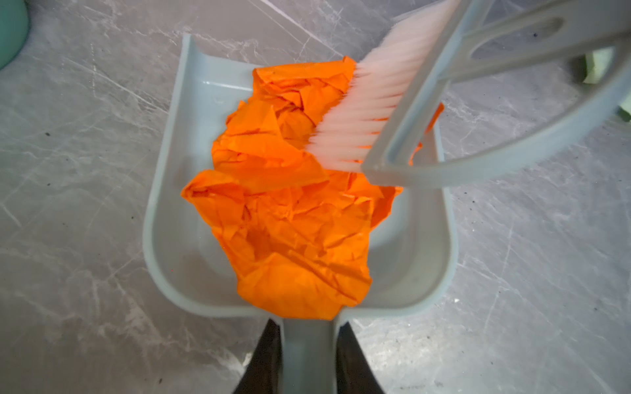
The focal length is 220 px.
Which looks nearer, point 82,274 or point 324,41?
point 82,274

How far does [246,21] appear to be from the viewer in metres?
0.172

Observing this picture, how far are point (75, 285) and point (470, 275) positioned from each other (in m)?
0.249

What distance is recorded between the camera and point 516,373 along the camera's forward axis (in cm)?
14.2

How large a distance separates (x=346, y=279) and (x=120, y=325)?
141 mm

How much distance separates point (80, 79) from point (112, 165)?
0.215 ft

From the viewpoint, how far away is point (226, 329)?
0.435 ft

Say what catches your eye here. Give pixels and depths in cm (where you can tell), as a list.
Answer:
- crumpled orange paper scrap [290, 222]: 8.2 cm
- grey-blue dustpan [163, 239]

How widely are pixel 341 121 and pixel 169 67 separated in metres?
0.141

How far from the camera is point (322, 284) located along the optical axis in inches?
2.92

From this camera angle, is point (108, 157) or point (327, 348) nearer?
point (327, 348)

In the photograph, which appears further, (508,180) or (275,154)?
(508,180)

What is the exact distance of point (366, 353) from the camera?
0.136 m

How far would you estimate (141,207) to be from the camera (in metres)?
0.141

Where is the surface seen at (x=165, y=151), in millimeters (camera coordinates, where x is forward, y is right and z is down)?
(91, -58, -16)

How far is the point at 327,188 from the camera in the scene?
8.6cm

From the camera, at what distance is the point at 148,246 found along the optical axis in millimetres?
76

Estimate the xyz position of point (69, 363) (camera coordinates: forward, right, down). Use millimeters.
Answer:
(124, -134, 90)
